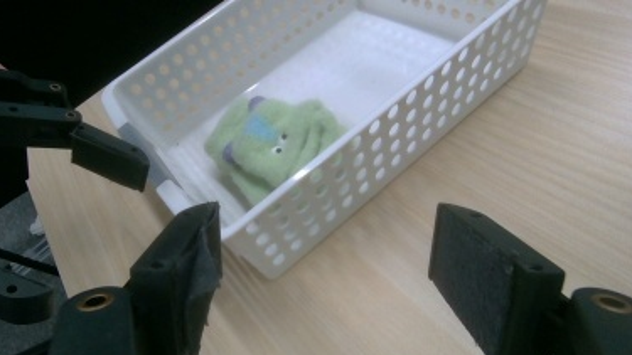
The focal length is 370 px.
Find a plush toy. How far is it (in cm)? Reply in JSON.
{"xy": [272, 133], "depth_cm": 26.3}
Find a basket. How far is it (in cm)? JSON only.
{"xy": [401, 63], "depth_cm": 32.5}
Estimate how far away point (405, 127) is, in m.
0.228
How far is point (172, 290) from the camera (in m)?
0.069
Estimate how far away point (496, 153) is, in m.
0.252
